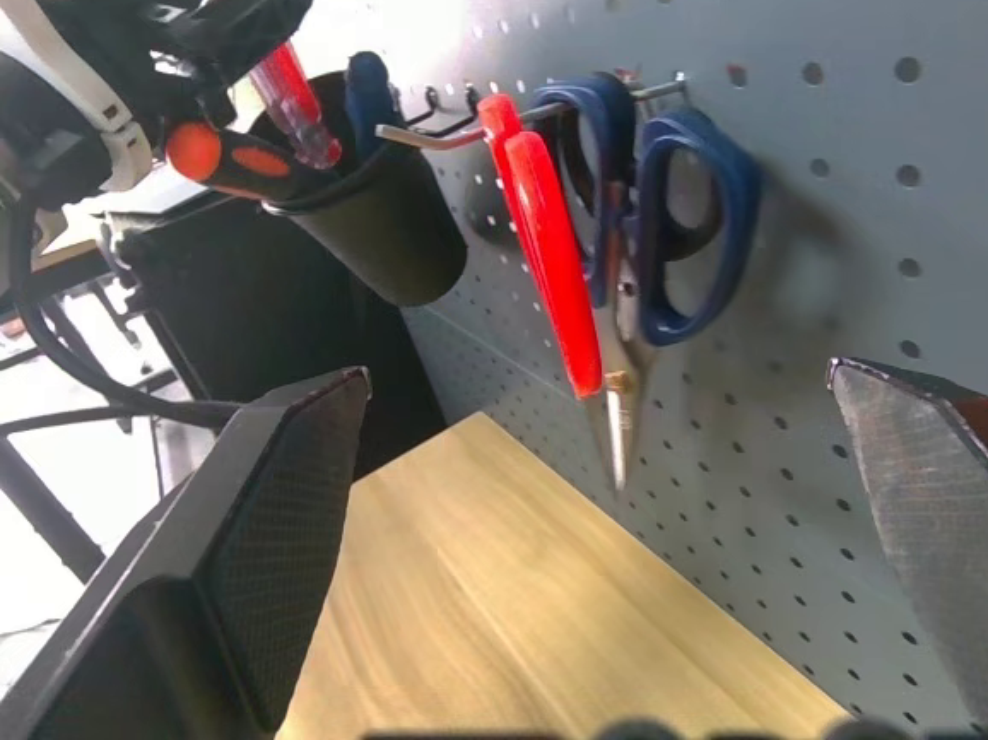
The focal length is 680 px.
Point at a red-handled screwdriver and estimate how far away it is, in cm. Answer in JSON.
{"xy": [233, 163], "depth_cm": 27.4}
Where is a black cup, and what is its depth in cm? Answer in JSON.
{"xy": [382, 219], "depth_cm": 33.8}
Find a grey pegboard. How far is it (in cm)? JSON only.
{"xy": [867, 52], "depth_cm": 15.9}
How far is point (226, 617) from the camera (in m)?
0.06
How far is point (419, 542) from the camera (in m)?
0.47
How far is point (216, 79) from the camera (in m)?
0.25
